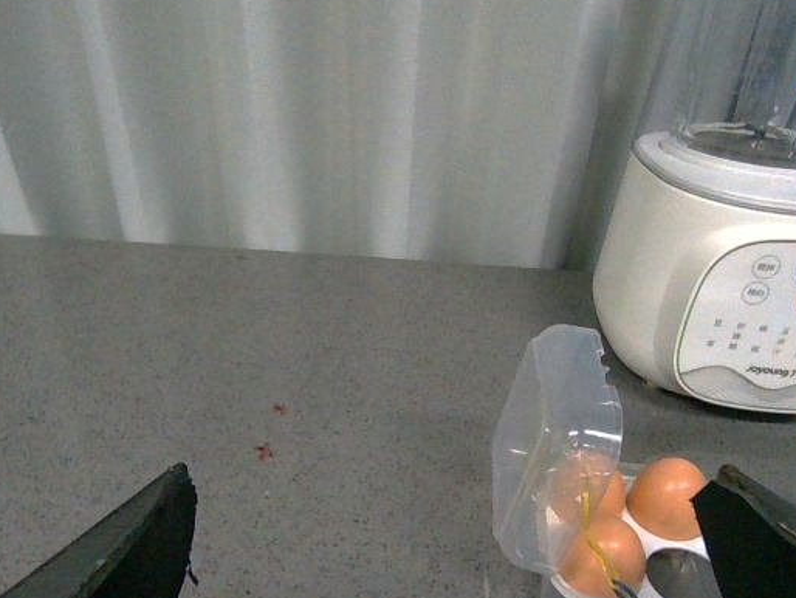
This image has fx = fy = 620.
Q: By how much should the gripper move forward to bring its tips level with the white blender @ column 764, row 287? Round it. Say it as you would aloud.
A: Thirty centimetres
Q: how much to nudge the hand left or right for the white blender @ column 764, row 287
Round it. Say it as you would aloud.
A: Right twenty-four centimetres
